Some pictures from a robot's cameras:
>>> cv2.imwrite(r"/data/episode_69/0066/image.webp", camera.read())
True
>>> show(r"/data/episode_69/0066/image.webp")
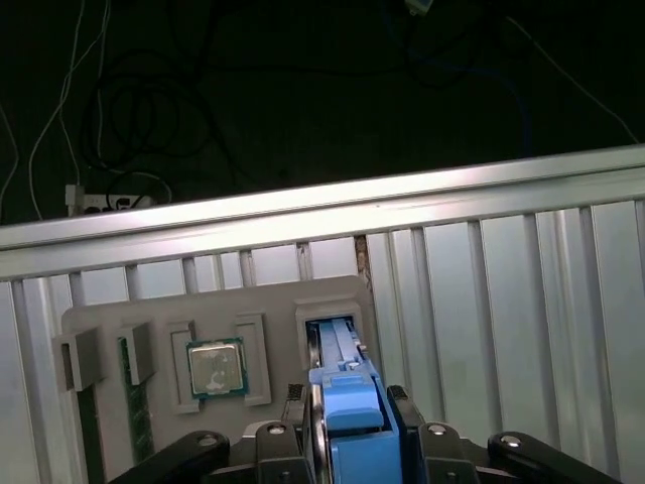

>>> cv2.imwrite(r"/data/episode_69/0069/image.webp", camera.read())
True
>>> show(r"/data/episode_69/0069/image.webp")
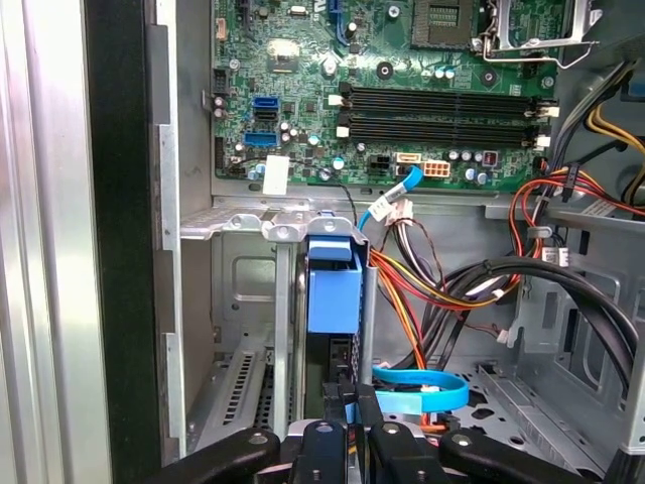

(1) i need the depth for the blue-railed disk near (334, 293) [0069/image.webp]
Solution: 6.3 in
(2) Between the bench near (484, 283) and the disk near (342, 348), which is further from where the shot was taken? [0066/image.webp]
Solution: the bench
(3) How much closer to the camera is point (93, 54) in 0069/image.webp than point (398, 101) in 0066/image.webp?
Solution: 38.5 in
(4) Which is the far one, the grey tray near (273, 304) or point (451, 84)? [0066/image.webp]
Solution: point (451, 84)
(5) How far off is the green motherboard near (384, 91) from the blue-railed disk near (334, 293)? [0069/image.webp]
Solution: 6.9 in
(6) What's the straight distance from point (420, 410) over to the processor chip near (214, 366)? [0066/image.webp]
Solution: 5.7 in
